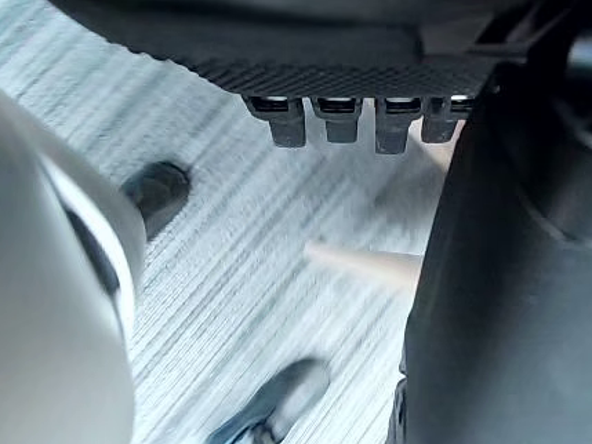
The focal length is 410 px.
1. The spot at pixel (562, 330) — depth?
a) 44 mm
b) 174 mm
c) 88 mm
a
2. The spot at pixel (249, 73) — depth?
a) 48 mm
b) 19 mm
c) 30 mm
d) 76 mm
d
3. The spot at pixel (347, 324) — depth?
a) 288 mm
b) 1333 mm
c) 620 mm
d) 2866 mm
c
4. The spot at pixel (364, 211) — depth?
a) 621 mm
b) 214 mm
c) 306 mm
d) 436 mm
a
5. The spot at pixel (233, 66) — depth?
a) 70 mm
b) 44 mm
a
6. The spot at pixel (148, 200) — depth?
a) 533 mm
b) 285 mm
a
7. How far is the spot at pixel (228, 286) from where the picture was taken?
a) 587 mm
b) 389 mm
a
